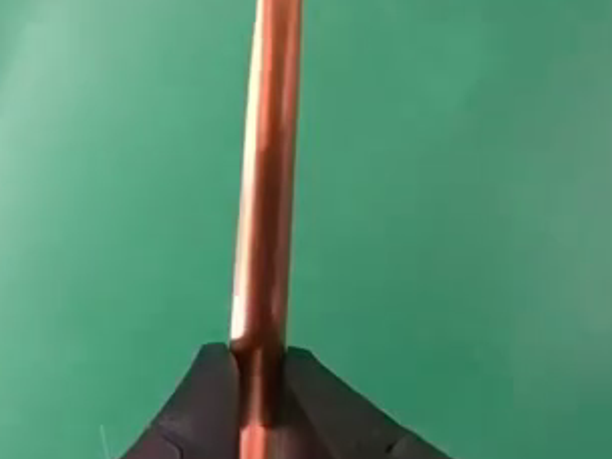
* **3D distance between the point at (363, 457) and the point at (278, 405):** 1.0 inches
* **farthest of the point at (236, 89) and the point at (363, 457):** the point at (236, 89)
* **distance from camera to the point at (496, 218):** 8.6 inches
